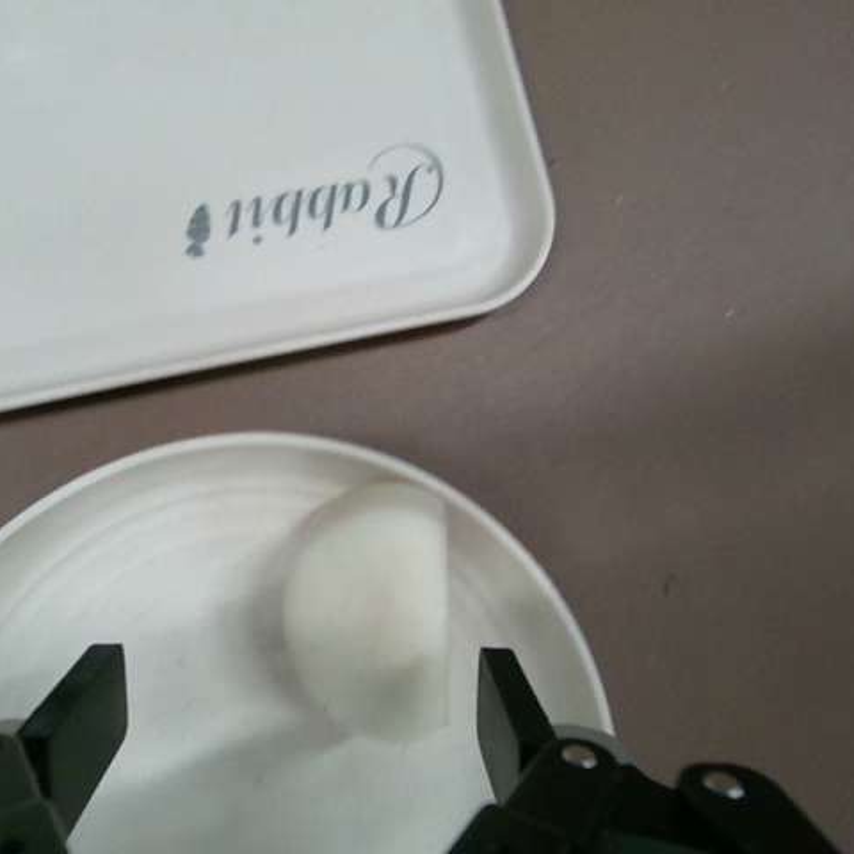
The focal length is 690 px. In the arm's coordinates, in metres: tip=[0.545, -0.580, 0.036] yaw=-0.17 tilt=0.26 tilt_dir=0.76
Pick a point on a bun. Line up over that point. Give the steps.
Bun: pixel (374, 607)
Where the gripper would land: (292, 674)
Gap right in the picture ≈ 0.020 m
Gap up in the picture ≈ 0.020 m
Picture right, in the arm's axes = (cos(yaw), sin(yaw)) = (cos(-0.17), sin(-0.17)) = (0.986, -0.169)
Picture up, in the arm's axes = (-sin(yaw), cos(yaw)) = (0.169, 0.986)
Move = gap right × picture right + gap up × picture up = 0.020 × (0.986, -0.169) + 0.020 × (0.169, 0.986) = (0.023, 0.016) m
Target = tip + move = (0.545, -0.580) + (0.023, 0.016) = (0.568, -0.564) m
Length of the move = √(0.023² + 0.016²) = 0.028 m
Lined up already (within 0.02 m)? 0.028 ≥ 0.02, so no
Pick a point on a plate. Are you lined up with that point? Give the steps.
Plate: pixel (127, 589)
Where the gripper would land: (292, 674)
Gap right in the picture ≈ -0.046 m
Gap up in the picture ≈ 0.024 m
Picture right, in the arm's axes = (cos(yaw), sin(yaw)) = (cos(-0.17), sin(-0.17)) = (0.986, -0.169)
Picture up, in the arm's axes = (-sin(yaw), cos(yaw)) = (0.169, 0.986)
Move = gap right × picture right + gap up × picture up = -0.046 × (0.986, -0.169) + 0.024 × (0.169, 0.986) = (-0.041, 0.031) m
Target = tip + move = (0.545, -0.580) + (-0.041, 0.031) = (0.504, -0.549) m
Length of the move = √((-0.041)² + 0.031²) = 0.051 m
Lined up (within 0.02 m)? 0.051 ≥ 0.02, so no
